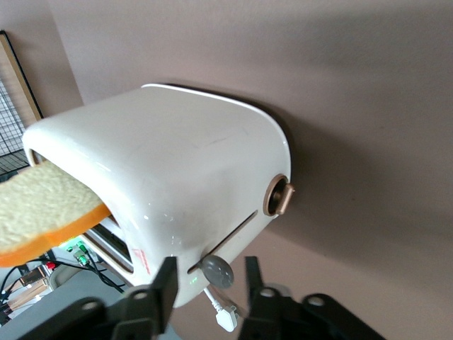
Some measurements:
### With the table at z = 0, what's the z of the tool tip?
approximately 14.5 centimetres

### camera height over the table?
approximately 21.8 centimetres

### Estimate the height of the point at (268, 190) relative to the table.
approximately 5.3 centimetres

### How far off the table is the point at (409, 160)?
approximately 0.0 centimetres

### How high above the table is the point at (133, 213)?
approximately 15.7 centimetres

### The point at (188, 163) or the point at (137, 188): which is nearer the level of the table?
the point at (188, 163)

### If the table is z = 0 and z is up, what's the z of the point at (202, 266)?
approximately 13.8 centimetres

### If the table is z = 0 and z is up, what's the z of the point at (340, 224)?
approximately 0.0 centimetres

